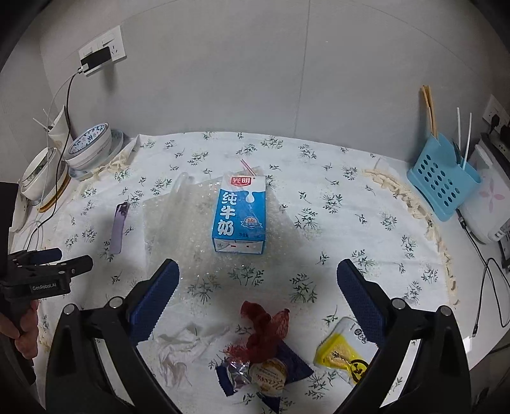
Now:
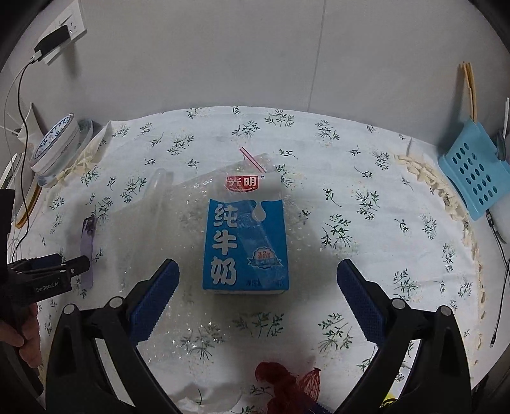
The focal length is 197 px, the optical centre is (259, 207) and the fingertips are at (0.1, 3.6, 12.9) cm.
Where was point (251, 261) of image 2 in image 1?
[242, 223]
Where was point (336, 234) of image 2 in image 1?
[305, 221]
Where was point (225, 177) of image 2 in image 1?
[230, 177]
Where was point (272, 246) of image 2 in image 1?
[256, 216]
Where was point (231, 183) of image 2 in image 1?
[234, 181]
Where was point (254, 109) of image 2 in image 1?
[253, 135]
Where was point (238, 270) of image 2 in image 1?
[235, 227]
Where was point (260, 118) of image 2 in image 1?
[257, 142]
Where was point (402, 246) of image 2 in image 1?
[361, 233]
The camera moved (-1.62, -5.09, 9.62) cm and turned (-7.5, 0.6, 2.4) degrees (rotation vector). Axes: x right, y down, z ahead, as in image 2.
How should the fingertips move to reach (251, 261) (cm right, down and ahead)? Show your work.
Match in image 1: (242, 223)
Lens distortion: small
With the camera's turn undone = (242, 223) rotated by (7.5, -0.6, -2.4) degrees = (240, 198)
Parallax in y = 198 - 261 = -63 px
Pixels from centre = 198 - 207 = -9 px
Depth = (focal length * move down - pixels from centre * move ahead) / parallax = (197 * (-5.09) - (-9) * 9.62) / (-63) = (-1002.73 - (-86.58)) / (-63) = -916.15 / (-63) = 14.5 cm
Right of the camera ~ -0.7 cm
Down from the camera ~ 4.1 cm
From the fingertips = (right, down, depth) - fingertips = (-0.7, 4.1, 14.5) - (0.1, 3.6, 12.9) = (-0.8, 0.5, 1.6) cm
Would closing now pinch that exact spot? maybe
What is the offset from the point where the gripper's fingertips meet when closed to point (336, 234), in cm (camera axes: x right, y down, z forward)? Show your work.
Match in image 1: (305, 221)
Lens distortion: small
With the camera's turn undone = (305, 221) rotated by (7.5, -0.6, -2.4) degrees = (303, 193)
Parallax in y = 193 - 234 = -41 px
Pixels from centre = 193 - 207 = -14 px
Depth = (focal length * move down - pixels from centre * move ahead) / parallax = (197 * (-5.09) - (-14) * 9.62) / (-41) = (-1002.73 - (-134.68)) / (-41) = -868.05 / (-41) = 21.2 cm
Right of the camera ~ 8.8 cm
Down from the camera ~ 3.0 cm
From the fingertips = (right, down, depth) - fingertips = (8.8, 3.0, 21.2) - (0.1, 3.6, 12.9) = (8.7, -0.6, 8.3) cm
Would closing now pinch that exact spot? no
